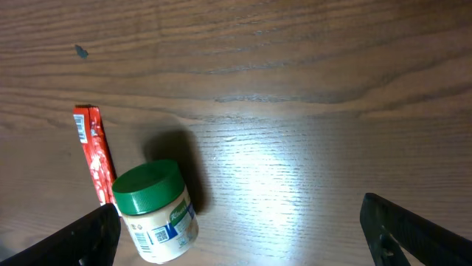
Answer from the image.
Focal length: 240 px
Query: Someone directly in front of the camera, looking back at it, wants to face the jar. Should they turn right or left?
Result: right
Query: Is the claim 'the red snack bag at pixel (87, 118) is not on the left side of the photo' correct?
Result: no
